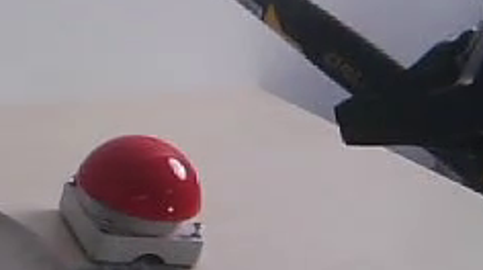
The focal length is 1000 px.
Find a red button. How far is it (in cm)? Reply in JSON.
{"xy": [136, 174], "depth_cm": 69.1}
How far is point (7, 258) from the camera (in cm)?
64.4
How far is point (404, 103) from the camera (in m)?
0.516
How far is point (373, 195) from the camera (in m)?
0.954
